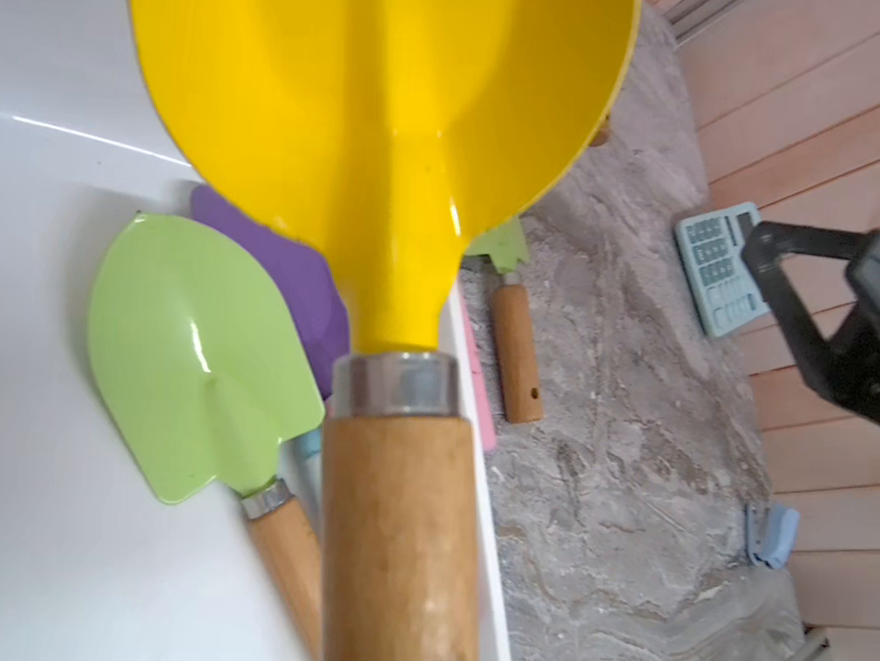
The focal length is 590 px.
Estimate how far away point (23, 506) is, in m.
0.190
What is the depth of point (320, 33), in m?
0.081
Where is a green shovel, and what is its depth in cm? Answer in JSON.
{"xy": [197, 352], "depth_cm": 21.9}
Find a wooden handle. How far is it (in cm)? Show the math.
Location: (400, 559)
Edges: (325, 652), (477, 652)
Apparent size = 477 - 325 = 152 px
True size ≈ 1.9 cm
Depth = focal length × true size / apparent size = 590 × 1.9 / 152 = 7.4 cm
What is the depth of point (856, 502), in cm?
63.6
